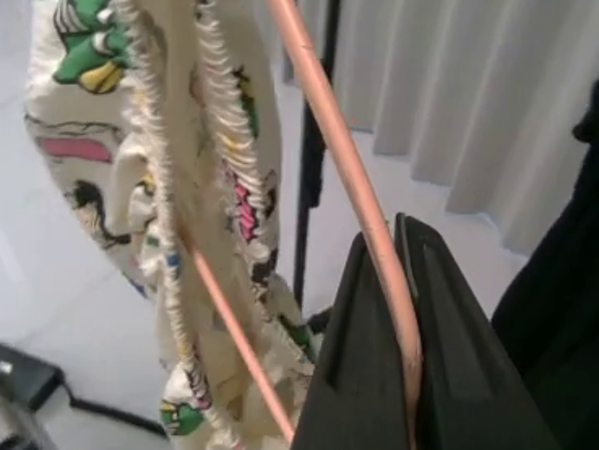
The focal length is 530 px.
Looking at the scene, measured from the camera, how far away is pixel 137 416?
45.81 inches

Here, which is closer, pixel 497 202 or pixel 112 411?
pixel 112 411

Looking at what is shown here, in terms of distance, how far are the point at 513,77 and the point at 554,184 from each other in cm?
31.2

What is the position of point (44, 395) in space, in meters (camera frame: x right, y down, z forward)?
(-0.554, 0.373, 1.178)

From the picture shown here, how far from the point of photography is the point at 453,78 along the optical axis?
1.535m

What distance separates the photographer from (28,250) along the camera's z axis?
1.485 m

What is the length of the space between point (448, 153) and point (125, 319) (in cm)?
109.6

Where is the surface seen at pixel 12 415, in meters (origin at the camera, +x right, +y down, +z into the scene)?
(-0.210, 0.140, 0.397)

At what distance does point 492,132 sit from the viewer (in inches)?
59.10

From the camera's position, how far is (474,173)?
62.95 inches

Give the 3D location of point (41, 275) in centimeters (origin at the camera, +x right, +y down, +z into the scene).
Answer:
(-67.1, 13.3, 142.7)

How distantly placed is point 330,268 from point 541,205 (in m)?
0.631

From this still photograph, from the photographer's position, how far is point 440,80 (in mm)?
1555

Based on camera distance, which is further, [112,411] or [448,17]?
[448,17]

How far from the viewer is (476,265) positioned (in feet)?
5.037

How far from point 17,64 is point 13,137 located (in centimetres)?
48.6

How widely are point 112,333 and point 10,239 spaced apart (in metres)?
0.455

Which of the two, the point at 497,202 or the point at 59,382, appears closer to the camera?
the point at 59,382

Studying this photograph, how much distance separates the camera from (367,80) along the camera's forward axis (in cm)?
185.1

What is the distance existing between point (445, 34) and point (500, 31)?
7.08 inches

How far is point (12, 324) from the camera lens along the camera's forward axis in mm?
1318
